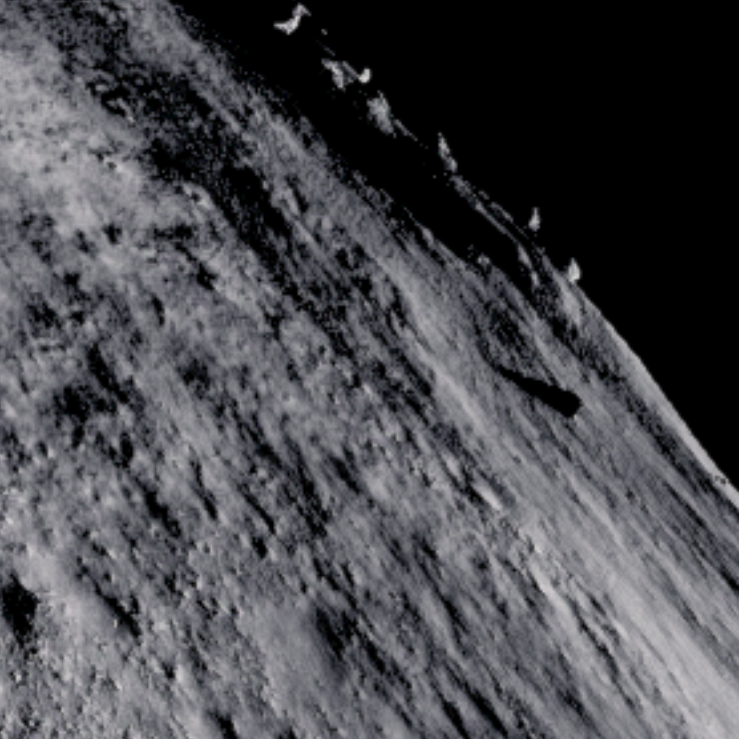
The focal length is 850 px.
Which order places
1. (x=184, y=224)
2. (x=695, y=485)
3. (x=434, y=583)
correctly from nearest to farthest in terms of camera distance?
(x=434, y=583) < (x=184, y=224) < (x=695, y=485)

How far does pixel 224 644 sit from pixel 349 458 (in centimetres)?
823

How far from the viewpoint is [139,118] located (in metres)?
28.8

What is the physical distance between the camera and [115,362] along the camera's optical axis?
12511 millimetres

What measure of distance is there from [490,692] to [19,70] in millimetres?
20490

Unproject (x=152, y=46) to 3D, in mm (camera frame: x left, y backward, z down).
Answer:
(9609, -38818, -14407)

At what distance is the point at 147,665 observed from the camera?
724 centimetres

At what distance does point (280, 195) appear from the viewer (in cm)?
3454

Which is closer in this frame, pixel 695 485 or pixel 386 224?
pixel 386 224

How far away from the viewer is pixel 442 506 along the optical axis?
18039mm

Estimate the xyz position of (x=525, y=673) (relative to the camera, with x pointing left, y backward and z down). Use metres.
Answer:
(-2.52, -13.49, 4.91)

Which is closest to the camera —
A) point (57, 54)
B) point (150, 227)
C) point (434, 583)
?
point (434, 583)

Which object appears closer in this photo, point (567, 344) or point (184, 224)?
point (184, 224)

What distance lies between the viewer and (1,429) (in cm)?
885

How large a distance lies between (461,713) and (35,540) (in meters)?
5.85

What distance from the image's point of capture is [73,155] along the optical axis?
20613 mm

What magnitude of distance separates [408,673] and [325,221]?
1106 inches

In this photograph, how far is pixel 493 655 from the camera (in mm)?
13221

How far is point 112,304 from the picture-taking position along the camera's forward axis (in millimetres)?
14571

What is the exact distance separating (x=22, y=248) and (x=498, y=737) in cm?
1025

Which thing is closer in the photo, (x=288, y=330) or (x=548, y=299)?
(x=288, y=330)

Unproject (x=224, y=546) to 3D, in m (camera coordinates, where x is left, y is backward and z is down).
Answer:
(1.69, -10.05, 2.09)

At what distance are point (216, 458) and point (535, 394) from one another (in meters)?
30.9
